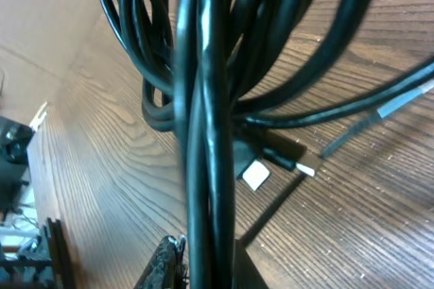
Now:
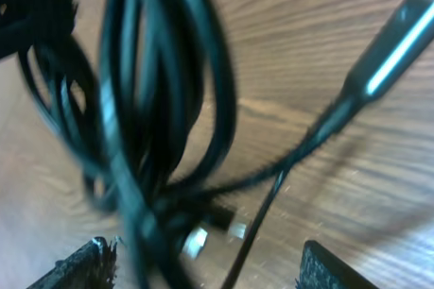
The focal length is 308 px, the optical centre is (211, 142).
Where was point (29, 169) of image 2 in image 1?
[97, 96]
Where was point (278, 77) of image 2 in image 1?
[393, 16]
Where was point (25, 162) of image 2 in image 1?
[94, 89]
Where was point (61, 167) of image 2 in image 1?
[127, 97]
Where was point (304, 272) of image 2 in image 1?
on the gripper
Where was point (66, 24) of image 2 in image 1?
moved
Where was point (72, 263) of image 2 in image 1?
on the gripper
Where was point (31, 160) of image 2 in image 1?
[100, 87]
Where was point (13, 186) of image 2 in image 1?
[82, 110]
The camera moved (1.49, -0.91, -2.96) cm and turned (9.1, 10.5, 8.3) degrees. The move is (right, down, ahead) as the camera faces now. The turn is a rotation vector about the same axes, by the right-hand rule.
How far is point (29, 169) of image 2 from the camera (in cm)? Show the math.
In image 1: (97, 96)
Lens distortion: small
With the camera's turn undone = (97, 96) rotated by (-9.1, -10.5, -8.3) degrees = (26, 166)
Disparity in x = 26 - 29 = -3 px, too small to triangulate
Depth ≈ 54.7 cm
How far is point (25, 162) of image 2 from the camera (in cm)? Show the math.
In image 1: (94, 89)
Lens distortion: small
With the camera's turn undone = (94, 89) rotated by (-9.1, -10.5, -8.3) degrees = (22, 159)
Disparity in x = 22 - 25 = -3 px, too small to triangulate
Depth ≈ 57.5 cm
